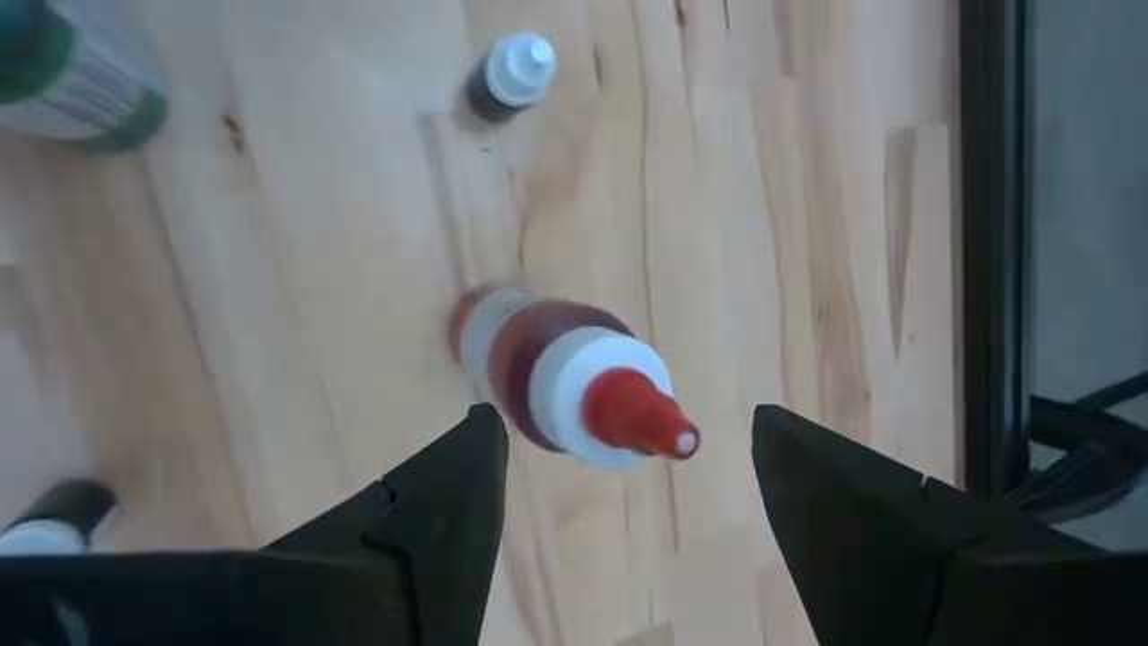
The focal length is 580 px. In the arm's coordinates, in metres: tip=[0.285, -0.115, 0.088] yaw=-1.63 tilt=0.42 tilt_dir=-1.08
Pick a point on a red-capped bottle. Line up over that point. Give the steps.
Red-capped bottle: at (574, 388)
Spot straight below the gripper: (632, 425)
Gap right in the picture ≈ -0.008 m
Gap up in the picture ≈ 0.006 m
Picture right, in the arm's axes = (cos(yaw), sin(yaw)) = (cos(-1.63), sin(-1.63)) = (-0.059, -0.998)
Picture up, in the arm's axes = (-sin(yaw), cos(yaw)) = (0.998, -0.059)
Move = gap right · picture right + gap up · picture up = -0.008 · (-0.059, -0.998) + 0.006 · (0.998, -0.059) = (0.006, 0.008) m
Goal = tip + move = (0.285, -0.115) + (0.006, 0.008) = (0.291, -0.107) m
Length of the move = √(0.006² + 0.008²) = 0.010 m
Lined up before moving (within 0.02 m)? 0.010 < 0.02, so yes
